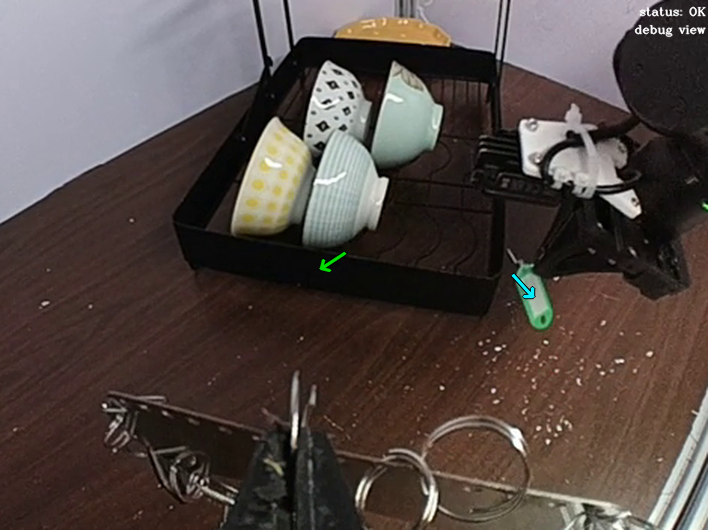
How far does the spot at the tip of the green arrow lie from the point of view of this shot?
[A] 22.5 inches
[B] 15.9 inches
[B] 15.9 inches

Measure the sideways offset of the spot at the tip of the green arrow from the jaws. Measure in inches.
Right by 0.8 inches

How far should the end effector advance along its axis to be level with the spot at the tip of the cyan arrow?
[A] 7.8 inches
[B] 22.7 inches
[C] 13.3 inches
[A] 7.8 inches

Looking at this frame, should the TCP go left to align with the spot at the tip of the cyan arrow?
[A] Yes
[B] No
[B] No

